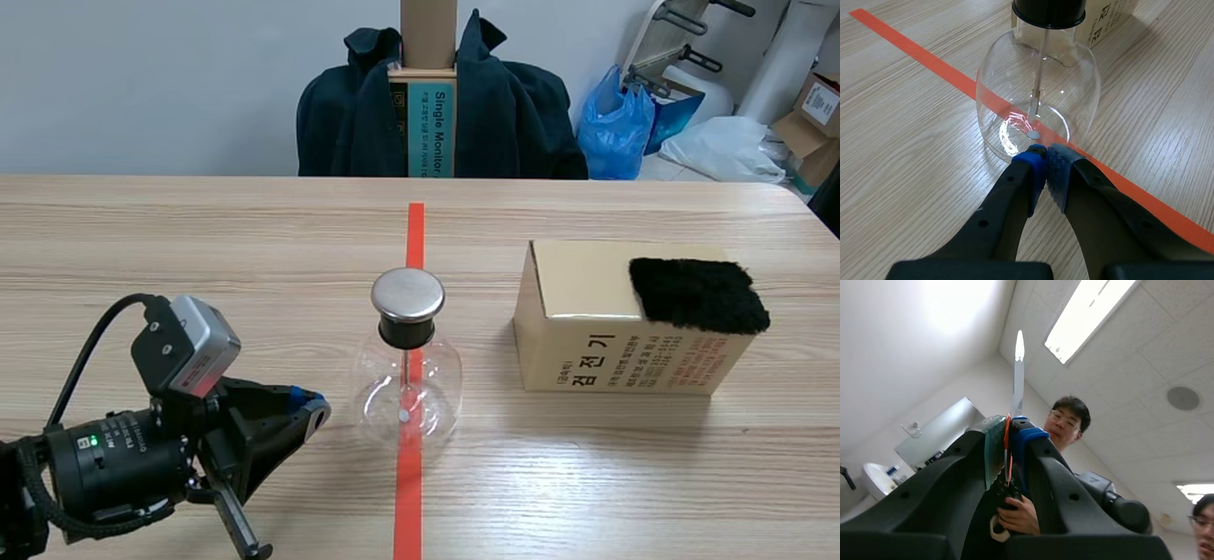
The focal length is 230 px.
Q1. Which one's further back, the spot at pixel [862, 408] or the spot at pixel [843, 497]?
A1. spot at pixel [843, 497]

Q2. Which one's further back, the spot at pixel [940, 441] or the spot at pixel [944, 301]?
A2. spot at pixel [940, 441]

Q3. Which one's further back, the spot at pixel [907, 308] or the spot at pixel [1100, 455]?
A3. spot at pixel [1100, 455]

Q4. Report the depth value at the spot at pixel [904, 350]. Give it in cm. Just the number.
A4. 154

